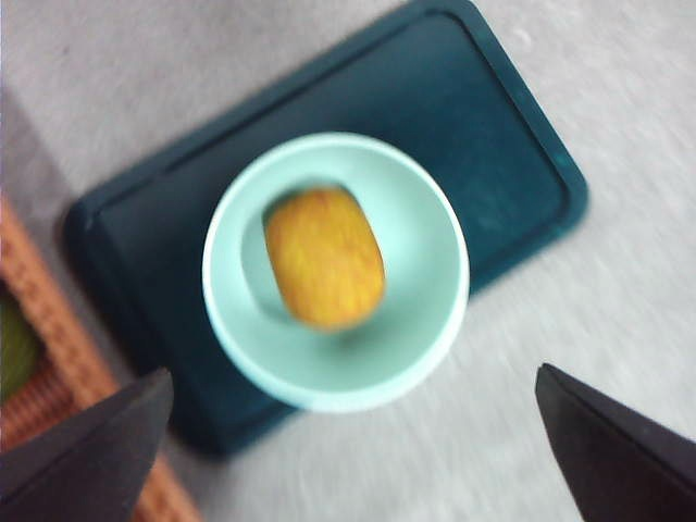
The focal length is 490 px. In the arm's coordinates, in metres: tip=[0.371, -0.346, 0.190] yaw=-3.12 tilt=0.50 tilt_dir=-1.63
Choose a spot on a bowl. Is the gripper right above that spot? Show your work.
Bowl: pixel (361, 367)
Where the gripper would land: (348, 354)
Error right in the image ≈ 0.006 m
Error up in the image ≈ -0.005 m
Image right, in the arm's axes = (cos(yaw), sin(yaw)) = (cos(-3.12), sin(-3.12)) = (-1.000, -0.022)
Image up, in the arm's axes = (-sin(yaw), cos(yaw)) = (0.022, -1.000)
Move = error right × image right + error up × image up = 0.006 × (-1.000, -0.022) + (-0.005) × (0.022, -1.000) = (-0.006, 0.005) m
Target = tip + move = (0.371, -0.346) + (-0.006, 0.005) = (0.365, -0.341) m
Distance to move = √((-0.006)² + 0.005²) = 0.008 m
Lined up (within 0.02 m)? 0.008 < 0.02, so yes
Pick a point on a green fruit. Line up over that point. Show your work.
Green fruit: pixel (20, 348)
Where the gripper would land: (348, 354)
Error right in the image ≈ -0.150 m
Error up in the image ≈ 0.005 m
Image right, in the arm's axes = (cos(yaw), sin(yaw)) = (cos(-3.12), sin(-3.12)) = (-1.000, -0.022)
Image up, in the arm's axes = (-sin(yaw), cos(yaw)) = (0.022, -1.000)
Move = error right × image right + error up × image up = -0.150 × (-1.000, -0.022) + 0.005 × (0.022, -1.000) = (0.150, -0.002) m
Target = tip + move = (0.371, -0.346) + (0.150, -0.002) = (0.521, -0.348) m
Distance to move = √(0.150² + (-0.002)²) = 0.150 m
Already lined up (within 0.02 m)? 0.150 ≥ 0.02, so no
